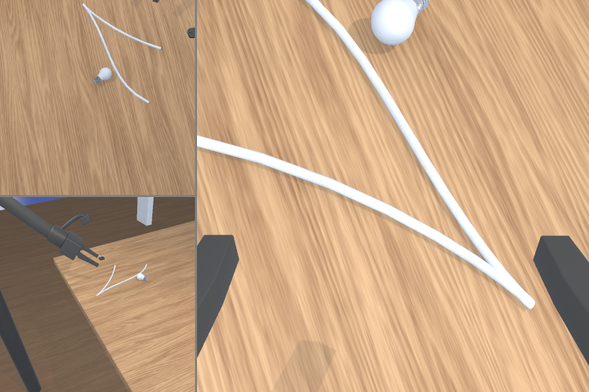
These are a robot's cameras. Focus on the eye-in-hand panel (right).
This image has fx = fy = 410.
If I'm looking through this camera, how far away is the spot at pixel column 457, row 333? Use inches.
8.6 inches.
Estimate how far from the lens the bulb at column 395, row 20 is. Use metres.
0.239 metres.
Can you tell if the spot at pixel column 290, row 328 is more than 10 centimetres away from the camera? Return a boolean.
True
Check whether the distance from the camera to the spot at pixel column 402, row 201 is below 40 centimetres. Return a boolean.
True
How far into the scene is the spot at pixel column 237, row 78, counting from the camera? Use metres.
0.226 metres.
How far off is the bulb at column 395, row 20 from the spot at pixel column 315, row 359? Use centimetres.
19.0 centimetres.
